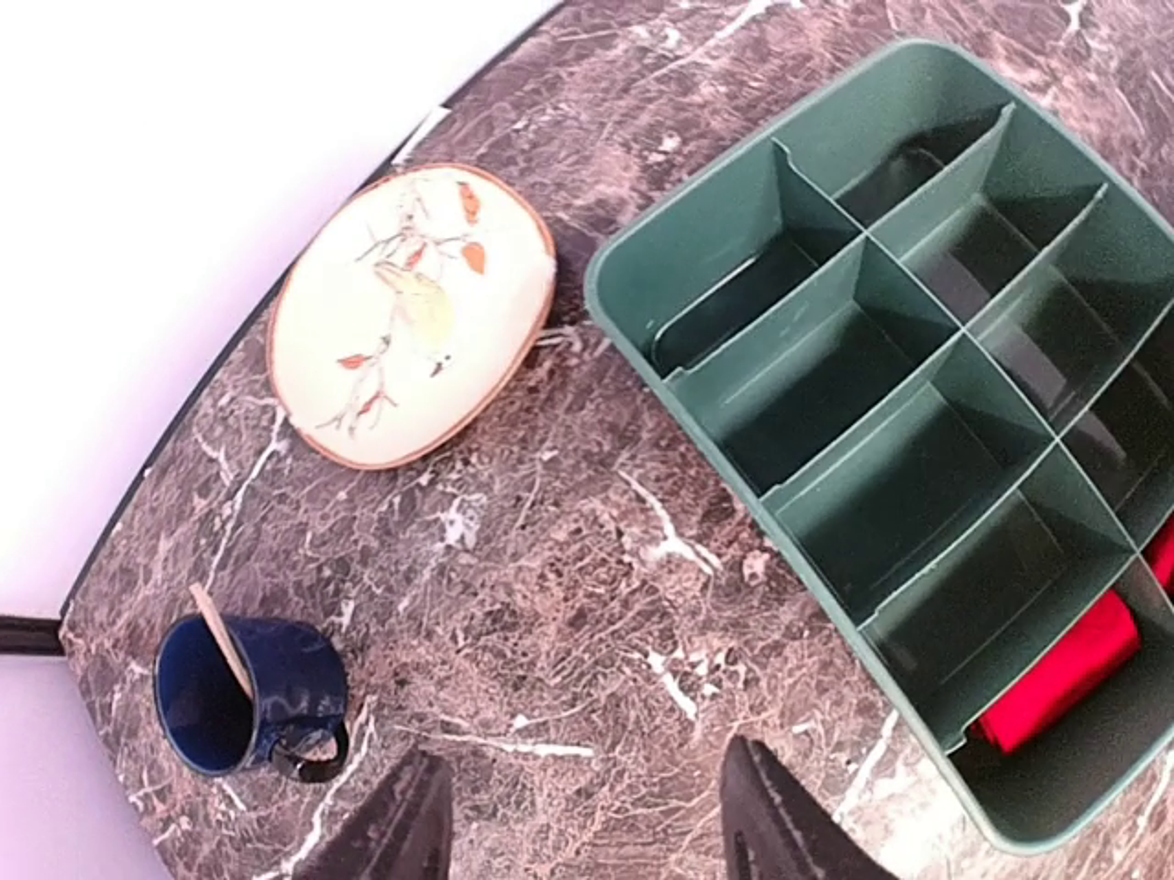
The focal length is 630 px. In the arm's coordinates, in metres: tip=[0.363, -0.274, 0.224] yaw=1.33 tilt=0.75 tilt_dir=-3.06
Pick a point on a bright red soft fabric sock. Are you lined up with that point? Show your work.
Bright red soft fabric sock: at (1103, 640)
Spot straight below the gripper: (709, 669)
Gap right in the image ~ 0.183 m
Gap up in the image ~ -0.006 m, after correcting for the viewing angle (in raw pixels, the point is above the landing spot)
Image right, in the arm's axes = (cos(yaw), sin(yaw)) = (cos(1.33), sin(1.33)) = (0.238, 0.971)
Image up, in the arm's axes = (-sin(yaw), cos(yaw)) = (-0.971, 0.238)
Move = gap right * image right + gap up * image up = 0.183 * (0.238, 0.971) + (-0.006) * (-0.971, 0.238) = (0.049, 0.176) m
Target = tip + move = (0.363, -0.274) + (0.049, 0.176) = (0.412, -0.098) m
Length of the move = sqrt(0.049**2 + 0.176**2) = 0.183 m
Lined up (within 0.02 m)? 0.183 >= 0.02, so no
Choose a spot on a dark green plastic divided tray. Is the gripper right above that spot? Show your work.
Dark green plastic divided tray: at (899, 310)
Spot straight below the gripper: (709, 669)
Gap right in the image ~ 0.105 m
Gap up in the image ~ 0.155 m
Image right, in the arm's axes = (cos(yaw), sin(yaw)) = (cos(1.33), sin(1.33)) = (0.238, 0.971)
Image up, in the arm's axes = (-sin(yaw), cos(yaw)) = (-0.971, 0.238)
Move = gap right * image right + gap up * image up = 0.105 * (0.238, 0.971) + 0.155 * (-0.971, 0.238) = (-0.126, 0.139) m
Target = tip + move = (0.363, -0.274) + (-0.126, 0.139) = (0.237, -0.135) m
Length of the move = sqrt((-0.126)**2 + 0.139**2) = 0.188 m
Lined up (within 0.02 m)? 0.188 >= 0.02, so no
